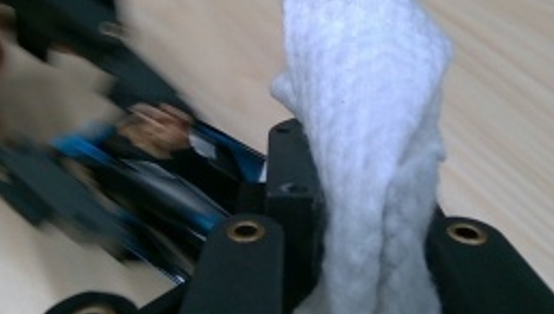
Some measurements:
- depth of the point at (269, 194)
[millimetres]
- Roughly 78 millimetres from the viewpoint.
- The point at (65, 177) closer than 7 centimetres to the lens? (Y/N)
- N
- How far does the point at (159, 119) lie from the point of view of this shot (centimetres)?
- Roughly 14.3 centimetres from the viewpoint.
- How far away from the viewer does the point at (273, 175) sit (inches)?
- Roughly 3.2 inches.
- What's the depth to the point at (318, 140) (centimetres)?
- I'd estimate 8.5 centimetres.
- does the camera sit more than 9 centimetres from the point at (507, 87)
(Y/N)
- Y
